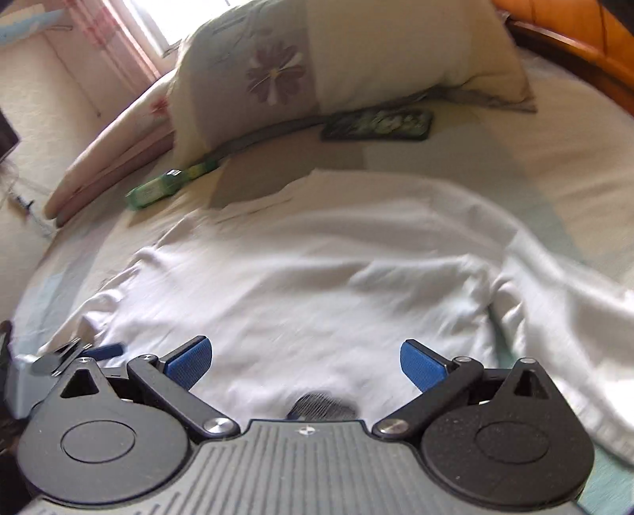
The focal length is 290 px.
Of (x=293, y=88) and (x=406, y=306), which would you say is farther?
(x=293, y=88)

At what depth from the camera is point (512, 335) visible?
0.140m

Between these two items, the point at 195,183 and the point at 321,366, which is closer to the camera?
the point at 321,366

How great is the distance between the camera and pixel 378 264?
0.727 feet

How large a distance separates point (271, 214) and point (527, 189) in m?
0.277

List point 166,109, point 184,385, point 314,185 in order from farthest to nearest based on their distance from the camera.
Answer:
point 166,109, point 314,185, point 184,385

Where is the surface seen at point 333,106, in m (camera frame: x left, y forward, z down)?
(-0.042, 0.412, -0.260)

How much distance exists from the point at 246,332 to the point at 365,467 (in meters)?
0.211

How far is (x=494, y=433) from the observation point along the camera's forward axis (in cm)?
4.4

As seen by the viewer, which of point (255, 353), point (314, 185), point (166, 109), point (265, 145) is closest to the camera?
point (255, 353)

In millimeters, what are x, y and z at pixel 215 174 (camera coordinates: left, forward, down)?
(163, 491, -175)

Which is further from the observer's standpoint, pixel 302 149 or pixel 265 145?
pixel 265 145

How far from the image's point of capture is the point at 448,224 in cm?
20.9

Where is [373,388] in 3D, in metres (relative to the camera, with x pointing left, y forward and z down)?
(-0.043, 0.177, 0.075)

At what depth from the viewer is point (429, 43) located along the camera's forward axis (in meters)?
0.293

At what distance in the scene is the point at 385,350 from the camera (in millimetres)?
187

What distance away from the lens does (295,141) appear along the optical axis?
44.0 cm

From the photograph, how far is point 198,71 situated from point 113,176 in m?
0.674

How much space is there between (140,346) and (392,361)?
273mm

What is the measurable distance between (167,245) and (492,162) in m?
0.442

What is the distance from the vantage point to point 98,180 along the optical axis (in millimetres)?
883

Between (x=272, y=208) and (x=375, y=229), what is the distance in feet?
0.469

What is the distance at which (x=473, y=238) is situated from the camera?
0.622 ft
